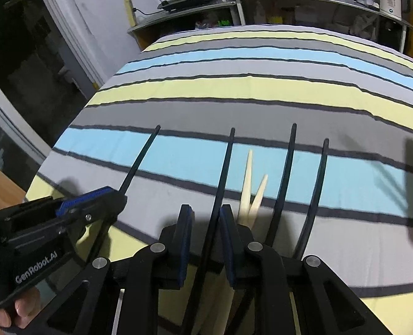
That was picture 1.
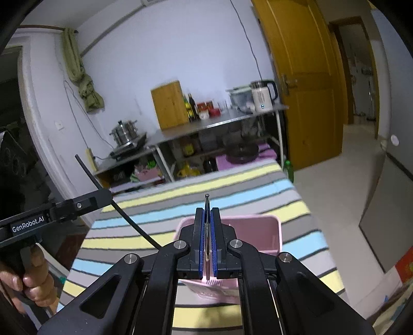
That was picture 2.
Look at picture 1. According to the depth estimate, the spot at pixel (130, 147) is 0.195 m from the camera.
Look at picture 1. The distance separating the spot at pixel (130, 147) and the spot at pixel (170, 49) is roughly 0.276 m.
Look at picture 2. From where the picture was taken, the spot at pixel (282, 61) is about 0.961 m away.
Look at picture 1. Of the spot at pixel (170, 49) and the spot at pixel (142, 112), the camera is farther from the spot at pixel (170, 49).
